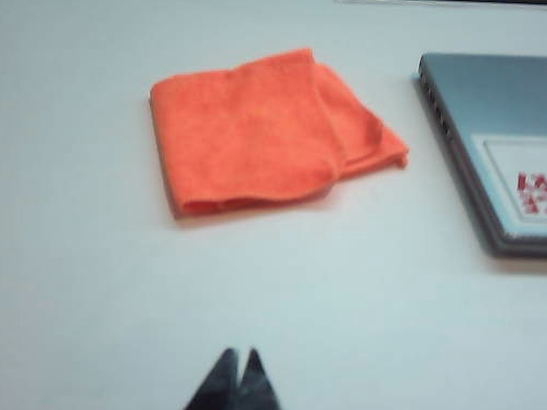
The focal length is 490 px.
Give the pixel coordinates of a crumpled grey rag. I can't see the crumpled grey rag here.
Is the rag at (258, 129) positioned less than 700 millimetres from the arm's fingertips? Yes
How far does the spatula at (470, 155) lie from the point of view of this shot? I don't see any spatula in this image.
